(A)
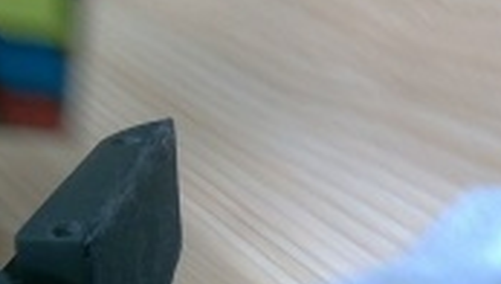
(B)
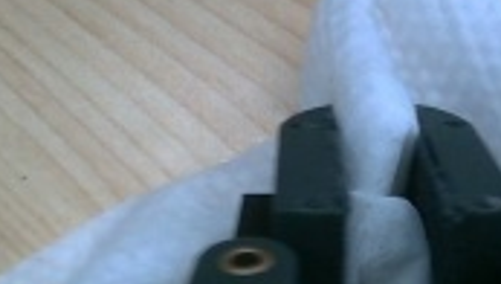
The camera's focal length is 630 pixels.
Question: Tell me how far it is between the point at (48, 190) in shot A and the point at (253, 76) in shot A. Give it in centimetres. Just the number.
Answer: 9.1

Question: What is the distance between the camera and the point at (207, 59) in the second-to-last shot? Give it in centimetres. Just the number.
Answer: 27.3

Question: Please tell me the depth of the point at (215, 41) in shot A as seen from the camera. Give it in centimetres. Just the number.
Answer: 27.9

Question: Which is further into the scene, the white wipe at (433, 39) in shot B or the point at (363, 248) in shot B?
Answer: white wipe at (433, 39) in shot B

